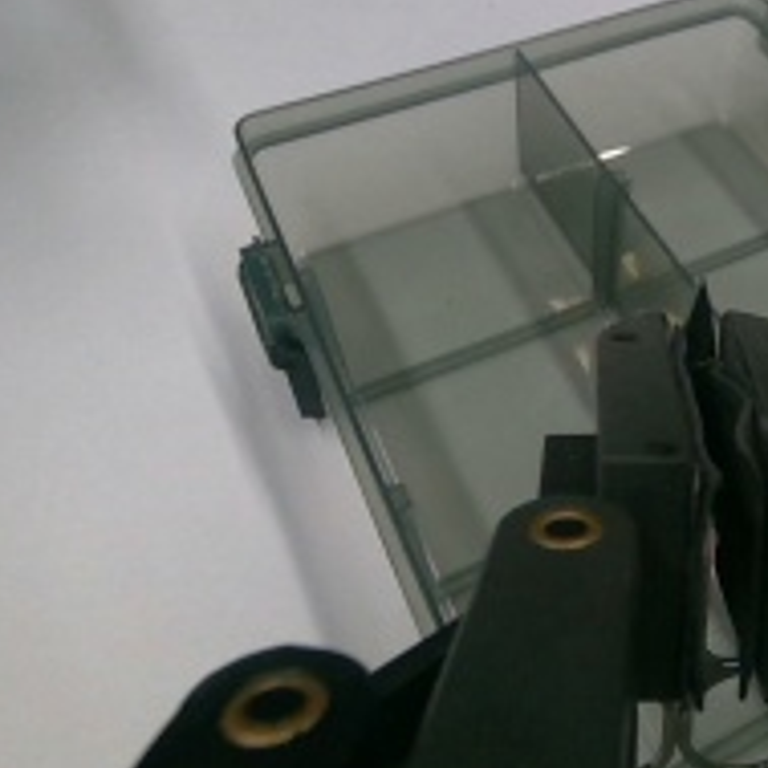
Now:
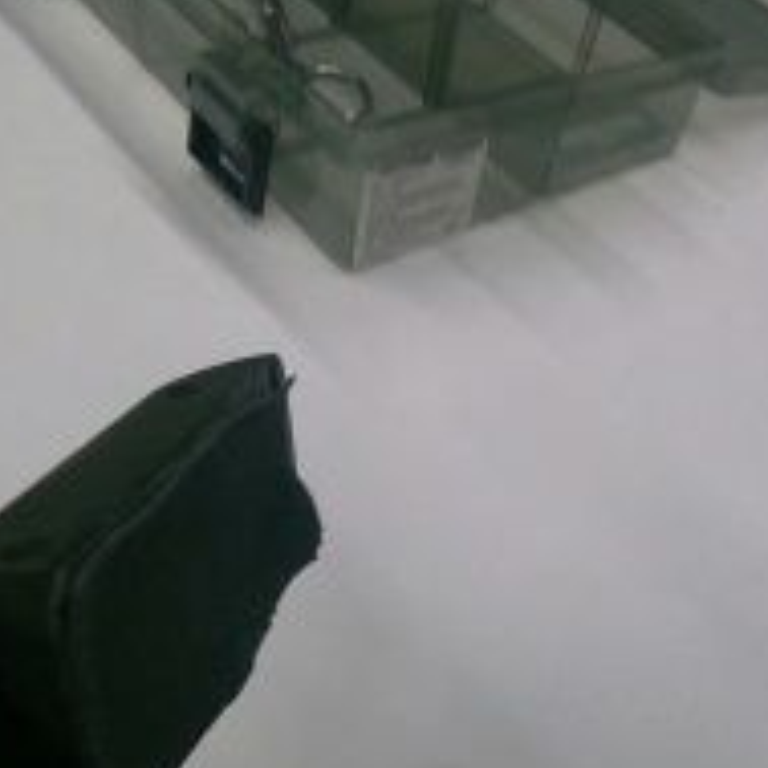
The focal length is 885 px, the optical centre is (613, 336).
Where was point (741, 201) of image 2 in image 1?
out of view
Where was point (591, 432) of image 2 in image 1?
out of view
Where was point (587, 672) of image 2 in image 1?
out of view
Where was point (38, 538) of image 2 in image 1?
on the gripper
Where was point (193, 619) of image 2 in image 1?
on the gripper
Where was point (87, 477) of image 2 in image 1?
on the gripper
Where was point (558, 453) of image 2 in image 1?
out of view
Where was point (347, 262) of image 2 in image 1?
out of view
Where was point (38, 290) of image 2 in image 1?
out of view
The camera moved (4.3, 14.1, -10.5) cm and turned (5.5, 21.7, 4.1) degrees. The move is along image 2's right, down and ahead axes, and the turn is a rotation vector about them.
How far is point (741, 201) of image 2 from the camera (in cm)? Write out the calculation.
In image 1: out of view, so can't triangulate
Estimated depth ≈ 28.2 cm
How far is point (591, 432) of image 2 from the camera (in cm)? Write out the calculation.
In image 1: out of view, so can't triangulate
Estimated depth ≈ 19.6 cm
